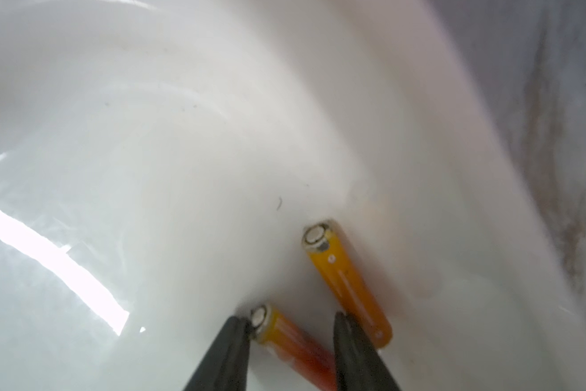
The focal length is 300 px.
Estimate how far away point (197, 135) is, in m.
0.08
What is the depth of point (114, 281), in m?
0.08
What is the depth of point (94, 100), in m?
0.07
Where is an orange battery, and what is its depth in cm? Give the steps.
Pixel: (321, 240)
Opposite edges: (313, 225), (387, 343)
Size in the image = √((387 - 313)² + (343 - 225)²) = 139 px
Real size ≈ 4.3 cm
Distance from the camera = focal length · real size / size in the image = 300 · 4.3 / 139 = 9.3 cm
